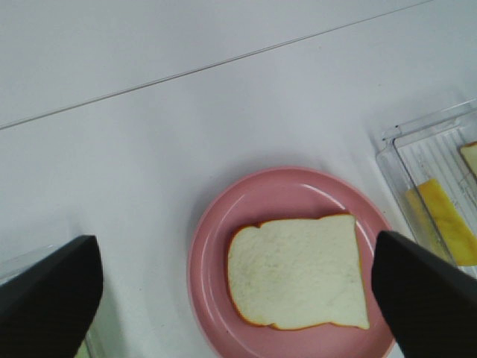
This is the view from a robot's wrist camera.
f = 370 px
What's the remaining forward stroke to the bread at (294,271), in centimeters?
18.6 cm.
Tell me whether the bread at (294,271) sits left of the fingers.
No.
